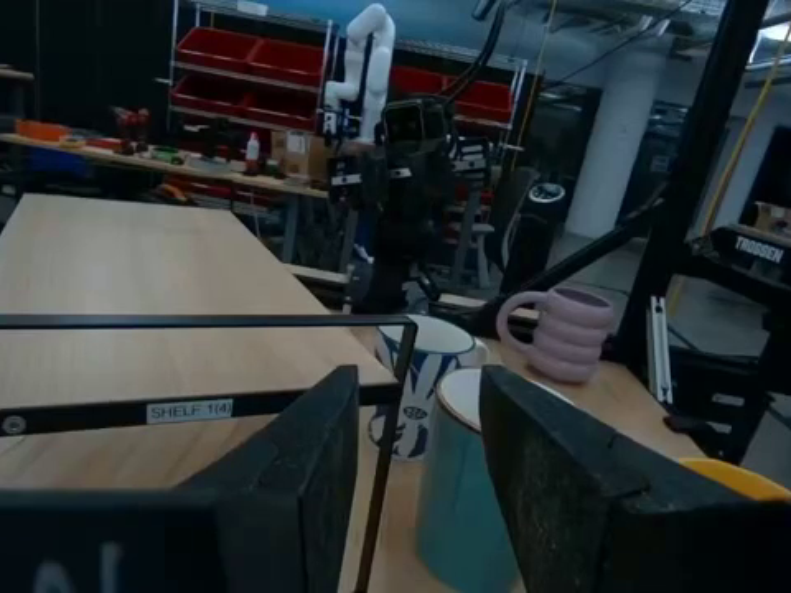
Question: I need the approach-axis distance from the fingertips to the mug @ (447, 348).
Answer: Estimated 0.29 metres.

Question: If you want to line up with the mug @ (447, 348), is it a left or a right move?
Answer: Right.

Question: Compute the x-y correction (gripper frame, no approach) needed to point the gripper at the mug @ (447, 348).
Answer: Move 0.04 metres right and 0.13 metres down.

